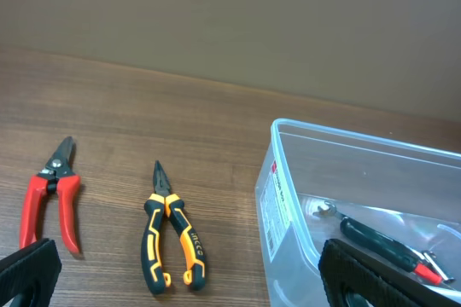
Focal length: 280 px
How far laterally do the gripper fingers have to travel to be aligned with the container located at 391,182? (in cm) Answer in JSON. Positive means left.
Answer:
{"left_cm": -24.6}
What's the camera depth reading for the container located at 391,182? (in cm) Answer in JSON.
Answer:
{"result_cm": 33.9}
